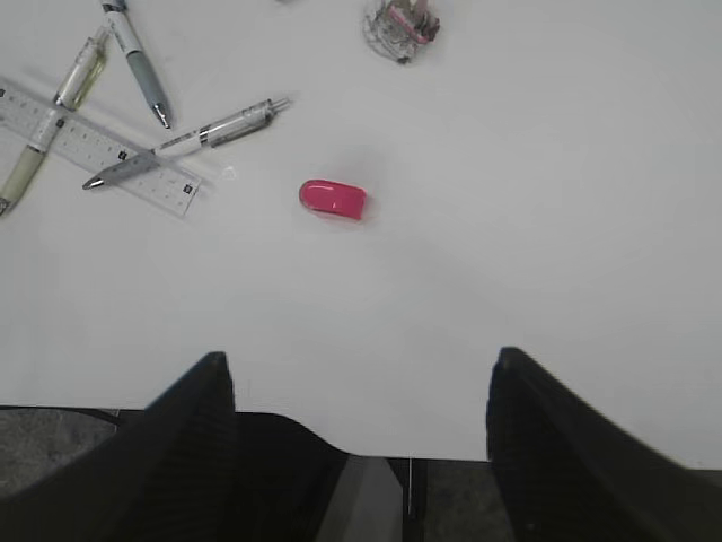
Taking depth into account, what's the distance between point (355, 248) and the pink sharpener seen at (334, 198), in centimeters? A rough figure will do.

Straight line: 5 cm.

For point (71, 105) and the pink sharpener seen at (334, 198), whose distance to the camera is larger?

Point (71, 105) is further.

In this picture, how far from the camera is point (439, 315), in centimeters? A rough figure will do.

Around 35 cm.

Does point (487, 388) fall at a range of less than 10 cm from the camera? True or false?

False.

